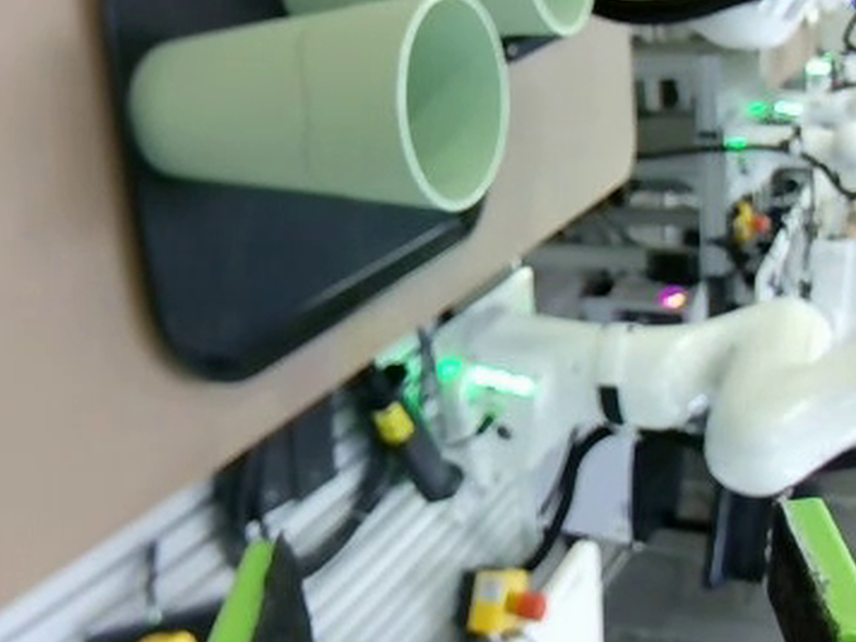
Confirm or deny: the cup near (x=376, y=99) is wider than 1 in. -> yes
